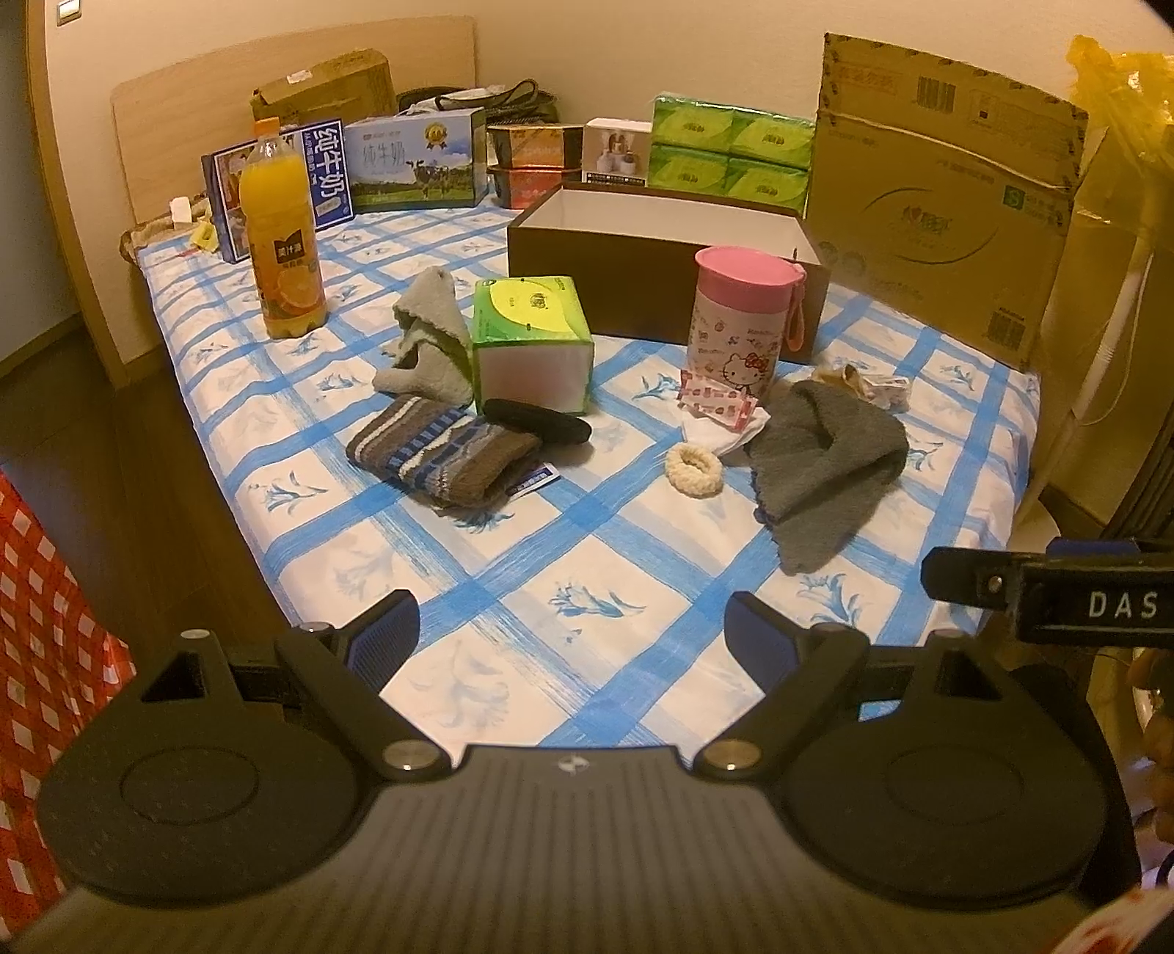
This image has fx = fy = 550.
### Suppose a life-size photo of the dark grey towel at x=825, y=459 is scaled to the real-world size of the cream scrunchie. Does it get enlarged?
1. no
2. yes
1

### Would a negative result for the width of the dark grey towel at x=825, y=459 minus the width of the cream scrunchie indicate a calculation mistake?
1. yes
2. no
1

